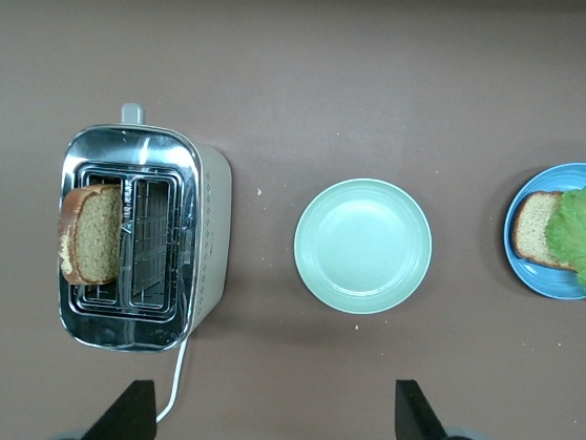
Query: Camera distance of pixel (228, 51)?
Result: 60.0 cm.
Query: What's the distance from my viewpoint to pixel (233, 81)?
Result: Estimated at 60.3 cm.
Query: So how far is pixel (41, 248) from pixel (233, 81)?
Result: Just about 39.2 cm.
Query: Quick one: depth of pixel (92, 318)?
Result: It's about 44.6 cm away.
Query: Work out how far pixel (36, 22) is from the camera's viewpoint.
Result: 61.1 cm.
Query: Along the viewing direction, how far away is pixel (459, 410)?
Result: About 62.0 cm.
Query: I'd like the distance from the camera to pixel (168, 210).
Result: The camera is 43.4 cm from pixel (168, 210).
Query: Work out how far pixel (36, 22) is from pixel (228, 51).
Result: It comes to 28.6 cm.
